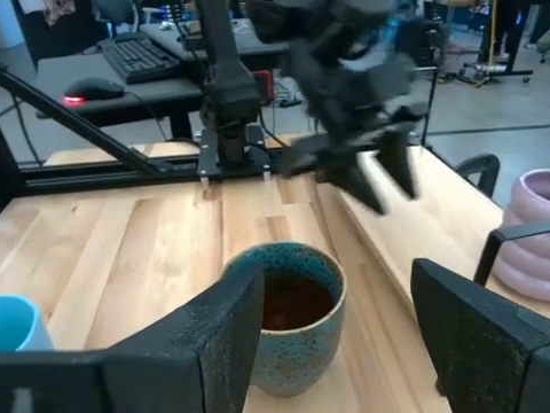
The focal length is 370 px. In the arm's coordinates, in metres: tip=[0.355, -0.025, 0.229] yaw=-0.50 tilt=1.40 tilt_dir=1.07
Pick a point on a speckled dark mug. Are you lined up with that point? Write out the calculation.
Speckled dark mug: at (295, 355)
Spot straight below the gripper: below the picture
Gap right in the picture: about -0.017 m
Gap up in the picture: about 0.088 m
Picture right, in the arm's axes = (cos(yaw), sin(yaw)) = (cos(-0.50), sin(-0.50)) = (0.878, -0.479)
Picture up, in the arm's axes = (-sin(yaw), cos(yaw)) = (0.479, 0.878)
Move = gap right * picture right + gap up * picture up = -0.017 * (0.878, -0.479) + 0.088 * (0.479, 0.878) = (0.027, 0.085) m
Goal = tip + move = (0.355, -0.025) + (0.027, 0.085) = (0.382, 0.060) m
Length of the move = sqrt(0.027^2 + 0.085^2) = 0.089 m
Lined up (within 0.02 m)? 0.089 >= 0.02, so no
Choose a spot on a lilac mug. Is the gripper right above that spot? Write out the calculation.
Lilac mug: at (547, 263)
Spot straight below the gripper: below the picture
Gap right in the picture: about 0.206 m
Gap up in the picture: about 0.176 m
Picture right, in the arm's axes = (cos(yaw), sin(yaw)) = (cos(-0.50), sin(-0.50)) = (0.878, -0.479)
Picture up, in the arm's axes = (-sin(yaw), cos(yaw)) = (0.479, 0.878)
Move = gap right * picture right + gap up * picture up = 0.206 * (0.878, -0.479) + 0.176 * (0.479, 0.878) = (0.265, 0.056) m
Goal = tip + move = (0.355, -0.025) + (0.265, 0.056) = (0.620, 0.031) m
Length of the move = sqrt(0.265^2 + 0.056^2) = 0.271 m
Lined up (within 0.02 m)? 0.271 >= 0.02, so no
